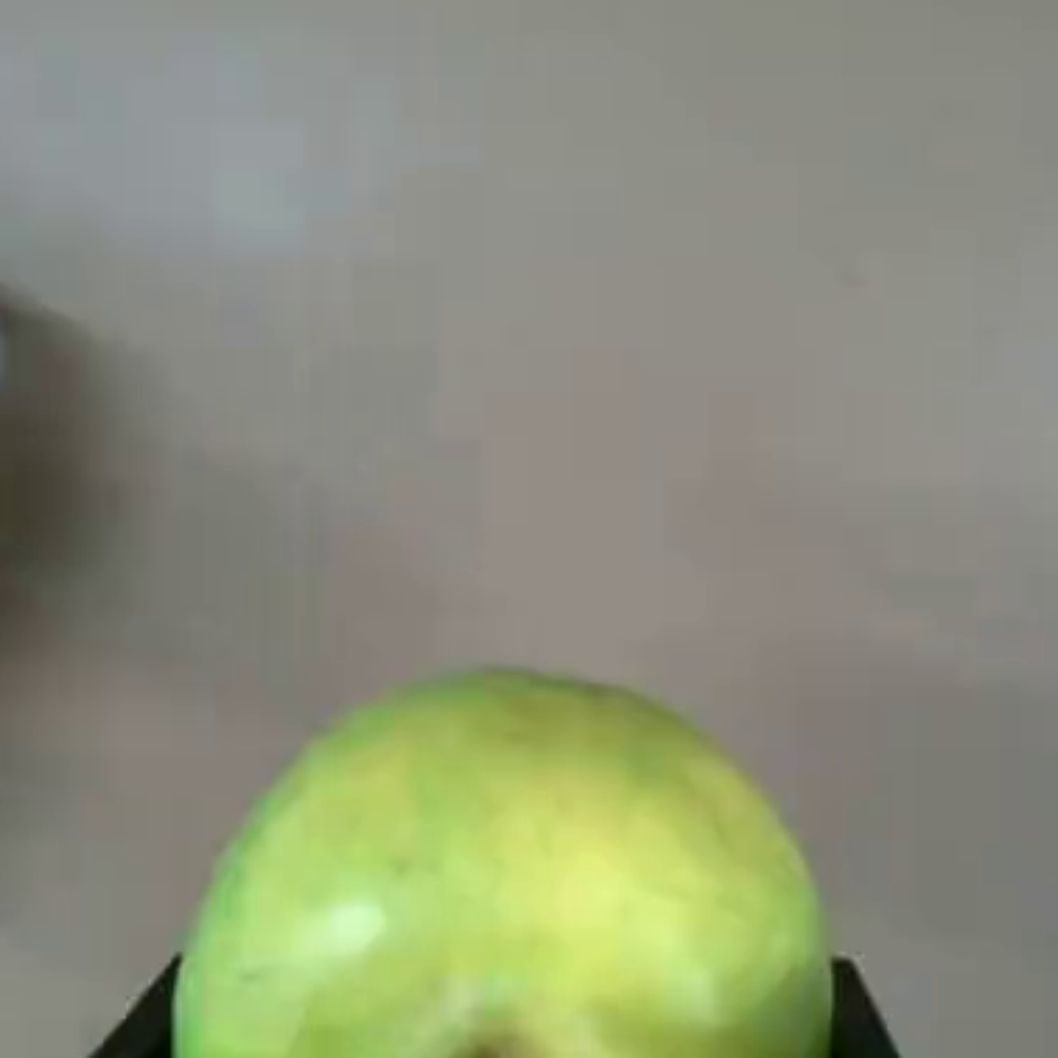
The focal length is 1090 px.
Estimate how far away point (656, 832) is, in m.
0.113
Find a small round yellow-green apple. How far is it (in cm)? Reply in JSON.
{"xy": [502, 992], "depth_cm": 10.8}
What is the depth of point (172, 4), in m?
0.323
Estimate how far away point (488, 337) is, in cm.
33.9
